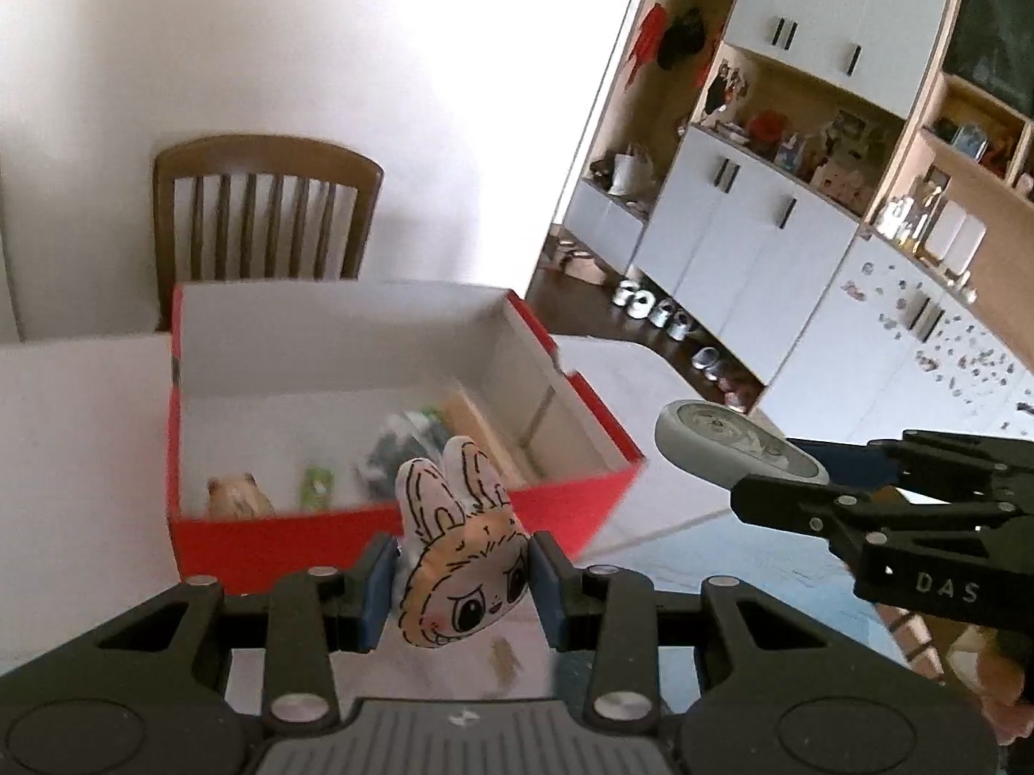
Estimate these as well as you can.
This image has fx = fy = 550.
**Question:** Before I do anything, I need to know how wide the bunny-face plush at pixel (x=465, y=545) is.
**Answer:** That'd be about 0.03 m.

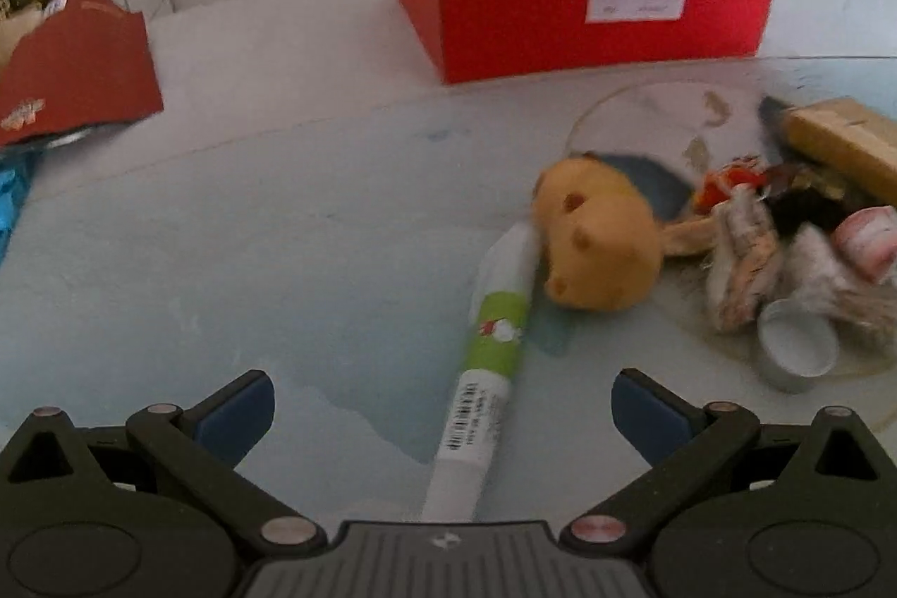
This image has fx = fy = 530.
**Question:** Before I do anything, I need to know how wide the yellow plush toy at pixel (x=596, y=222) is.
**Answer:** That'd be about 0.04 m.

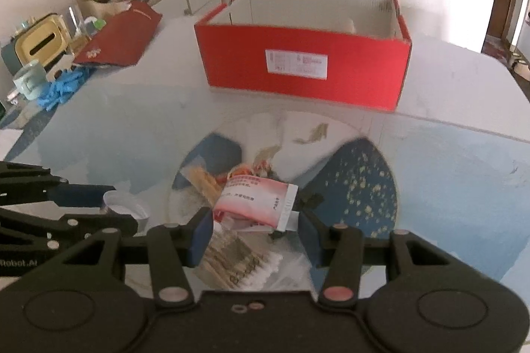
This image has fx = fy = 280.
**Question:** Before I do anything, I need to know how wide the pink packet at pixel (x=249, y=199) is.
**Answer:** That'd be about 0.04 m.

